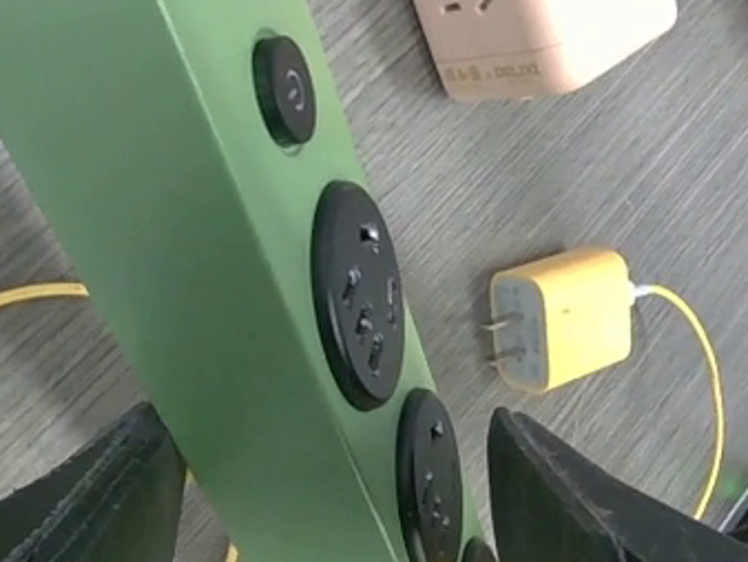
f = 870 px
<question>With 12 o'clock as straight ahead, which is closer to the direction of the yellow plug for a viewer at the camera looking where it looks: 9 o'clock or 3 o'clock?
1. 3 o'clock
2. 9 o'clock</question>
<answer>1</answer>
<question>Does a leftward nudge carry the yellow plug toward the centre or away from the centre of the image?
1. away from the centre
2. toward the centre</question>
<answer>2</answer>
